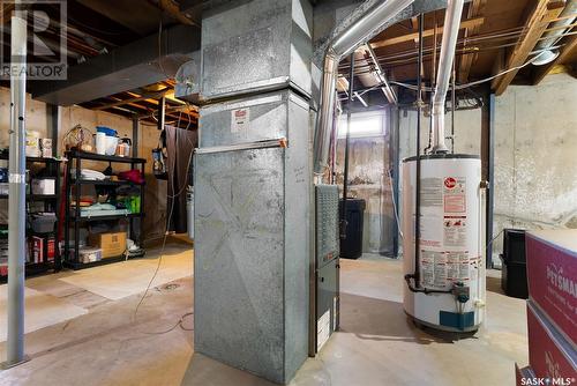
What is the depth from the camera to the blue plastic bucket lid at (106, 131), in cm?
458.4
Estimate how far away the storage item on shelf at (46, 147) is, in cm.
395.5
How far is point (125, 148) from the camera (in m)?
4.86
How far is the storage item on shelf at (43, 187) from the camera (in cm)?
389.3
